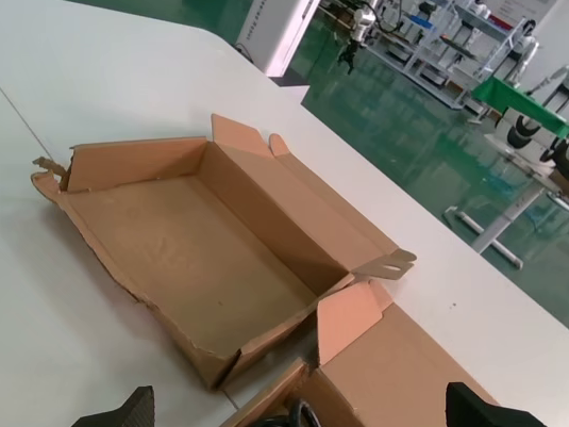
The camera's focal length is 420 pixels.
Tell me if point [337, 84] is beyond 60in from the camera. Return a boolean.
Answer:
true
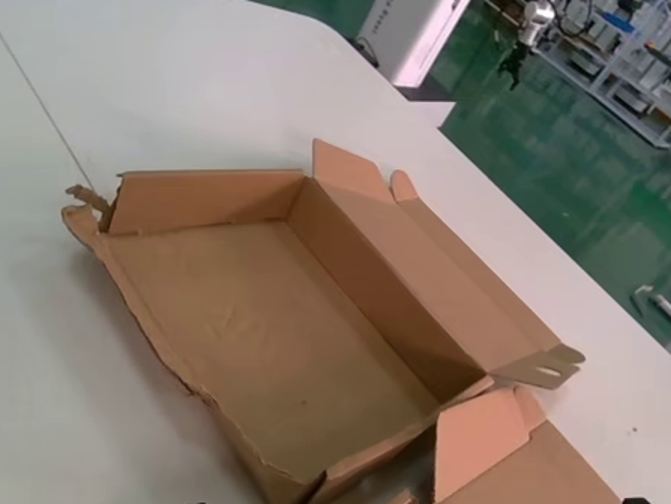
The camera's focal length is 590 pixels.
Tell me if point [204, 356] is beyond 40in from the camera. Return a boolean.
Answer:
false
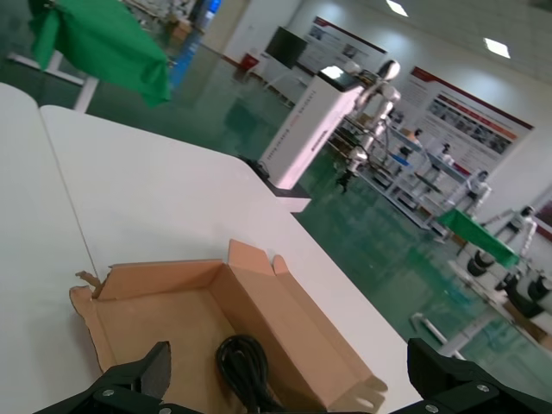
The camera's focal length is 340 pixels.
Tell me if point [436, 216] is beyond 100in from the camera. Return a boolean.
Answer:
true
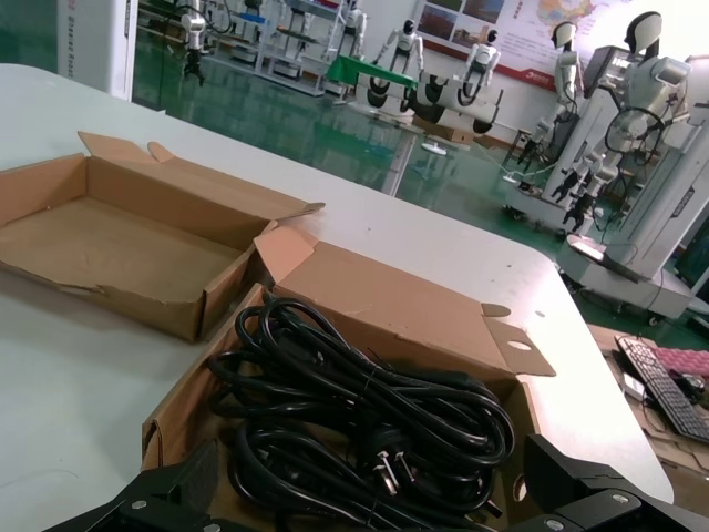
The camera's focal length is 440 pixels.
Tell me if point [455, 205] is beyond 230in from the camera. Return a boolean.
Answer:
false
